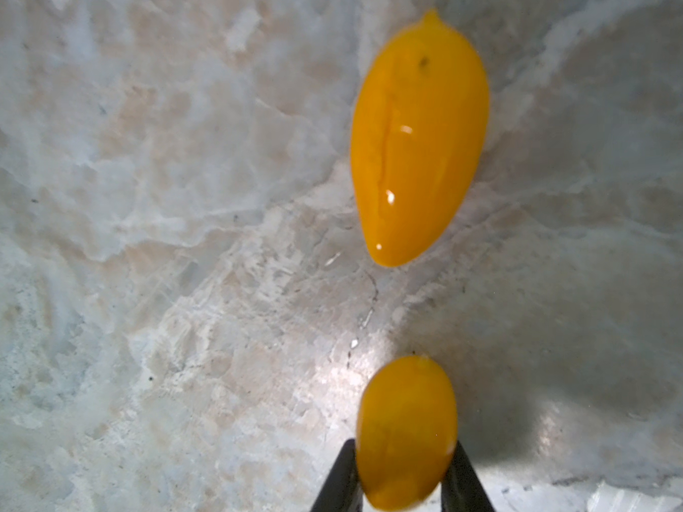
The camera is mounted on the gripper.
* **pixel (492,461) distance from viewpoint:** 8.7 centimeters
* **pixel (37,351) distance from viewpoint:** 14.7 centimeters
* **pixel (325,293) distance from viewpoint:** 9.3 centimeters
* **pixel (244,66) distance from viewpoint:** 8.6 centimeters
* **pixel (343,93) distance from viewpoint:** 7.8 centimeters
